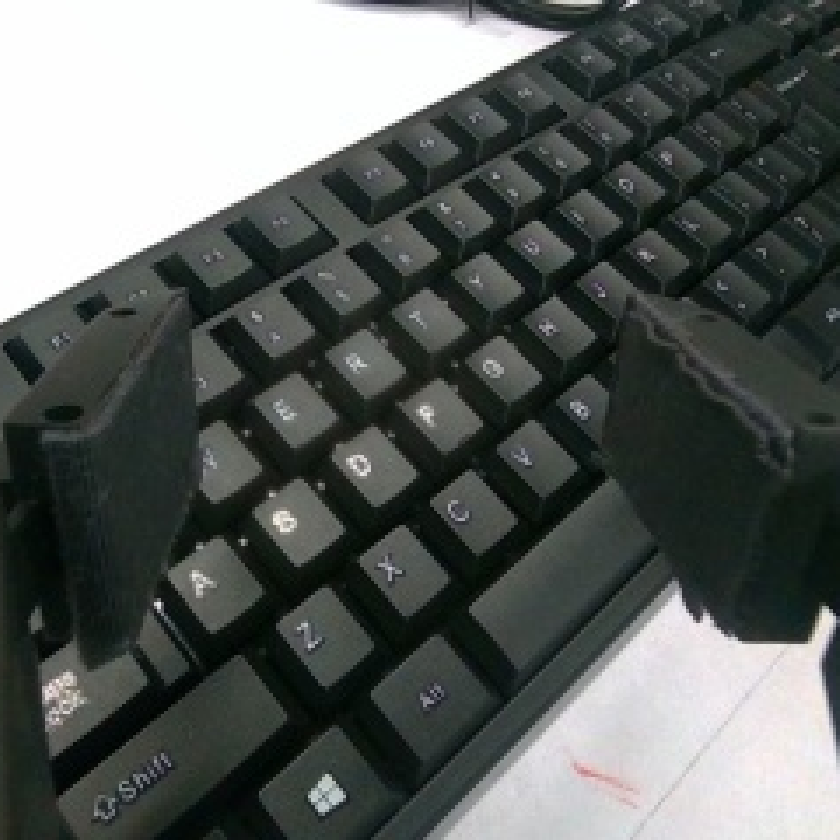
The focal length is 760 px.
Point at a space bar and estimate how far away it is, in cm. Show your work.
Pixel: (530, 610)
Edges: (529, 554), (587, 615)
Apparent size = sqrt((587 - 529)**2 + (615 - 554)**2) = 84 px
Physical size ~ 1.5 cm
Distance = focal length * physical size / apparent size = 760 * 1.5 / 84 = 13.6 cm
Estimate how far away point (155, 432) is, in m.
0.094
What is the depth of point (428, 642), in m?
0.135
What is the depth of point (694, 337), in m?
0.094
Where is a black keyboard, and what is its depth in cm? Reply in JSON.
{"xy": [715, 159], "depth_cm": 20.9}
